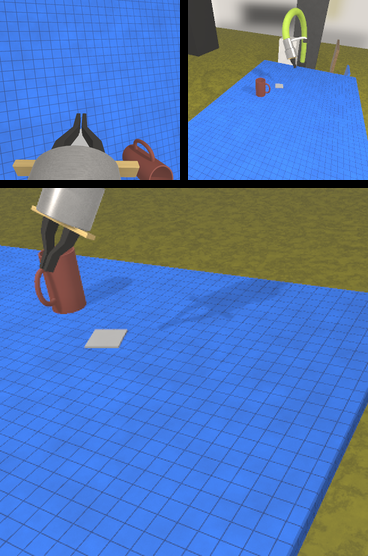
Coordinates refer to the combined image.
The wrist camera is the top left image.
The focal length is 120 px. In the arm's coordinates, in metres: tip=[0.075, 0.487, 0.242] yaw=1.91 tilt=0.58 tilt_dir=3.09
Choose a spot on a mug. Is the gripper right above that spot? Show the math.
Mug: at (147, 162)
Where the gripper would land: (70, 105)
Offset right in the image ≈ 0.173 m
Offset up in the image ≈ -0.128 m
Image right, in the arm's axes = (cos(yaw), sin(yaw)) = (cos(1.91), sin(1.91)) = (-0.333, 0.943)
Image up, in the arm's axes = (-sin(yaw), cos(yaw)) = (-0.943, -0.333)
Move = offset right · image right + offset up · image up = 0.173 · (-0.333, 0.943) + (-0.128) · (-0.943, -0.333) = (0.063, 0.206) m
New position = tip + move = (0.075, 0.487) + (0.063, 0.206) = (0.138, 0.693) m
Length of the move = √(0.063² + 0.206²) = 0.215 m
Lined up (within 0.02 m)? 0.215 ≥ 0.02, so no
